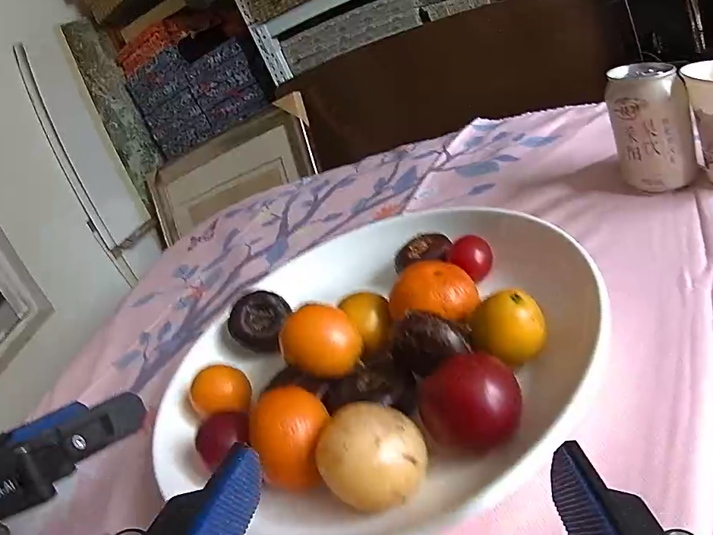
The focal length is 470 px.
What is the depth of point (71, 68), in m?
1.067
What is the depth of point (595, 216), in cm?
30.8
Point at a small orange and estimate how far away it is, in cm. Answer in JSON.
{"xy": [288, 417], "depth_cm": 18.6}
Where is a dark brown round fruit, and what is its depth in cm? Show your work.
Position in the image: (259, 314)
Edges: (248, 348), (268, 291)
Size in pixels = √((268 - 248)² + (348 - 291)²) = 60 px
Actual size ≈ 4.0 cm
Distance from the camera = focal length · actual size / size in pixels = 470 · 4.0 / 60 = 31.3 cm
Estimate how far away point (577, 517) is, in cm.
9.5
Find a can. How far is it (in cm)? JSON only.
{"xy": [647, 94], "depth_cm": 26.0}
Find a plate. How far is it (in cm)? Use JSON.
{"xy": [292, 530], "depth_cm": 18.4}
